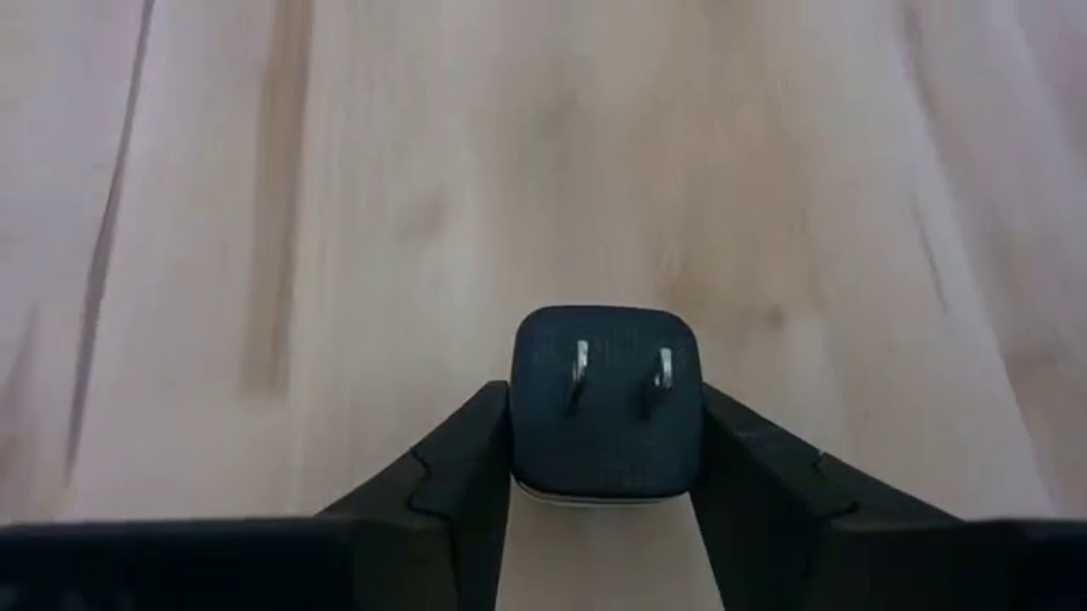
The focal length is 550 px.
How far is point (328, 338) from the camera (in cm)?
12.8
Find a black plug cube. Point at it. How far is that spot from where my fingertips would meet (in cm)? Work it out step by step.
Where the fingertips would meet: at (599, 406), depth ≈ 11.0 cm
Black plug cube: at (605, 379), depth ≈ 8.8 cm
Forward = object depth − fingertip depth = 8.8 − 11.0 = -2.2 cm
Right of the fingertips ≈ -0.1 cm
Down from the fingertips ≈ -0.8 cm
Total distance = √(forward² + right² + down²) = √((-2.2)² + (-0.1)² + (-0.8)²) = 2.3 cm
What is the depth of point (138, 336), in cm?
12.5
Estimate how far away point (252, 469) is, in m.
0.118
